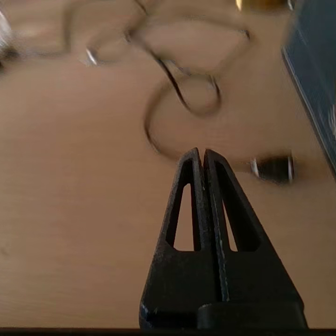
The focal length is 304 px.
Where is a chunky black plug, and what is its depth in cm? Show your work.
Position in the image: (272, 169)
Endpoints: (253, 173), (294, 166)
Size in the image = sqrt((294 - 253)^2 + (173 - 166)^2) = 42 px
Actual size: about 4.1 cm
Depth = focal length * actual size / size in the image = 304 * 4.1 / 42 = 29.7 cm
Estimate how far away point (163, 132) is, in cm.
35.8
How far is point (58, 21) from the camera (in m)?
0.463
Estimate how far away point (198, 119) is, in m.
0.362
